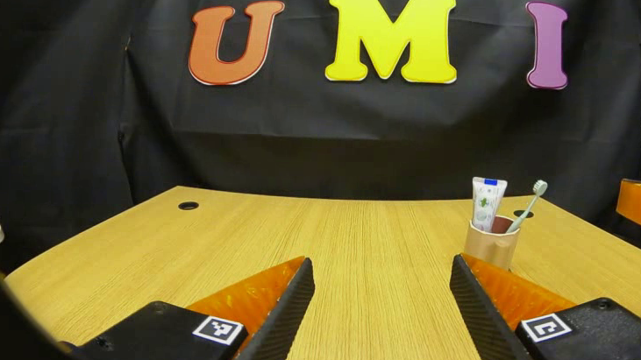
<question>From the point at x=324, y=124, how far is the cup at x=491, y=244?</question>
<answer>22.7 inches</answer>
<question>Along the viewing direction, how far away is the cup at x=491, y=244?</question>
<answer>14.2 inches</answer>
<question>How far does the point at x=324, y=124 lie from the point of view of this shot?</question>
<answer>31.0 inches</answer>
